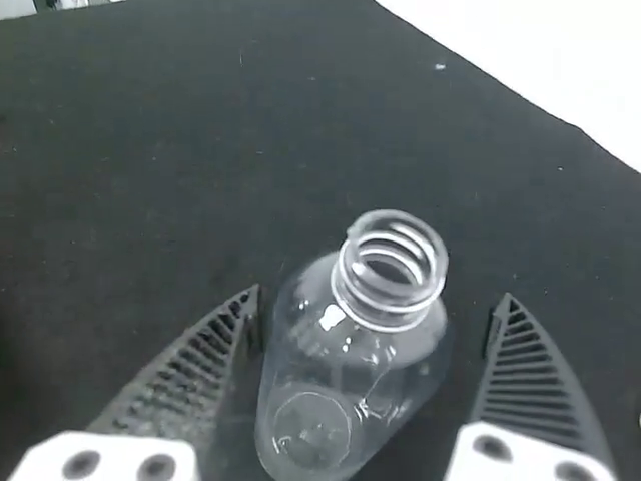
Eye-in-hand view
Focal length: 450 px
Prompt: Please tell me the depth of the spot at (524,52) as seen from the camera. Report lengths in centimetres.
Response: about 37.6cm

Prompt: how far is it the spot at (524,52) to the spot at (142,189)
Report lengths in centimetres.
Response: about 32.1cm

Prompt: Does the gap between the lens and the spot at (142,189) exceed 36cm? True or false?
Response: false

Prompt: Length of the straight line joining the spot at (352,165) and the spot at (122,465)? Report lengths in centimetres.
Response: about 22.8cm

